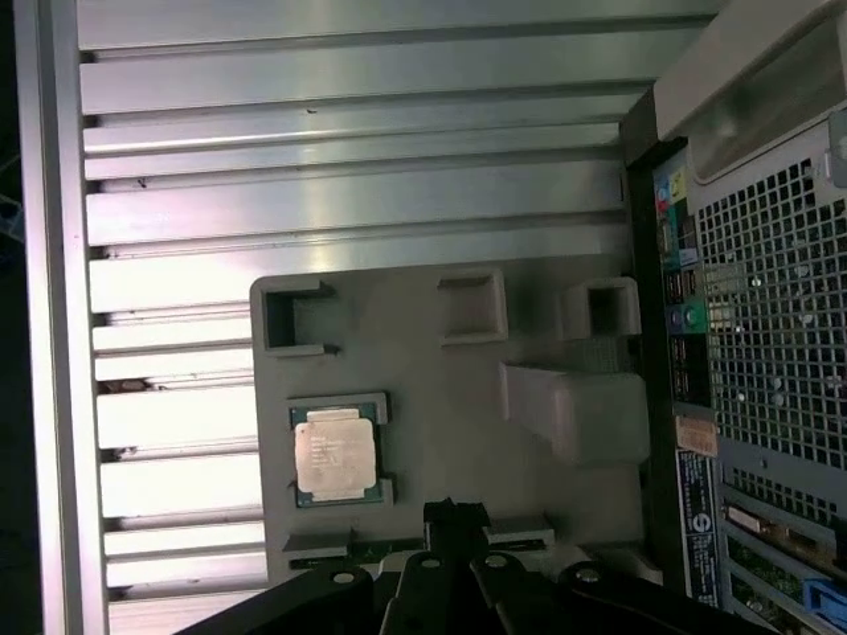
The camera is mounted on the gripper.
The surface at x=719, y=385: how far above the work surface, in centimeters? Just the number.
6.1
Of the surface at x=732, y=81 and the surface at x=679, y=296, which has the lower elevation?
surface at x=679, y=296
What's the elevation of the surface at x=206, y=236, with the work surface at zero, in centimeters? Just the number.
0.0
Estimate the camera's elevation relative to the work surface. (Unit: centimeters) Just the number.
30.8
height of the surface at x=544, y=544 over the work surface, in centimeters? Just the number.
2.6
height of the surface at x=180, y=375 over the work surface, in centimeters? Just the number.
0.0
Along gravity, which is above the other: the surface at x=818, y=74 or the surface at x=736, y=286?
surface at x=818, y=74
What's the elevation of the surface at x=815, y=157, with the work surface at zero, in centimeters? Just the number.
13.3
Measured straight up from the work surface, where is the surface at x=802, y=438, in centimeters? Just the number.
11.1
